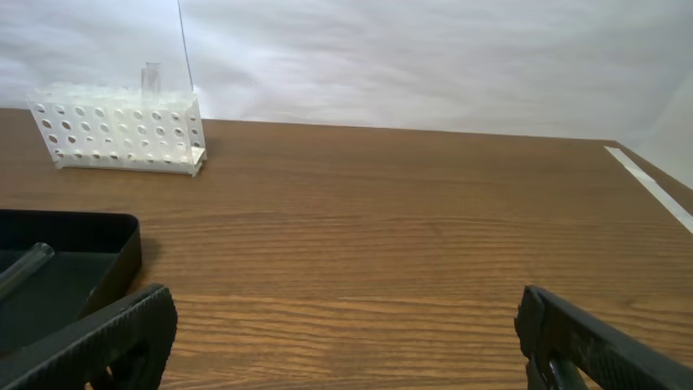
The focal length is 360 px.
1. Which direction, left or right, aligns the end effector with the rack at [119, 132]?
left
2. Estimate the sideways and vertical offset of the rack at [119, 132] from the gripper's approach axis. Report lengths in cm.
left 27.8, down 5.8
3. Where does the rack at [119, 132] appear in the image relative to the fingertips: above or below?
Above
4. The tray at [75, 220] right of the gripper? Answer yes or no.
No
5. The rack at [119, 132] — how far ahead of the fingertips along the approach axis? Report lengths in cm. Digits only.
33.4
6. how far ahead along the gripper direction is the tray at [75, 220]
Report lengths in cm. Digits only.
19.3
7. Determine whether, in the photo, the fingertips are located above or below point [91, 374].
Above
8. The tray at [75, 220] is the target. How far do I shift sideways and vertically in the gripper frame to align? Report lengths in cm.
left 24.8, down 9.5
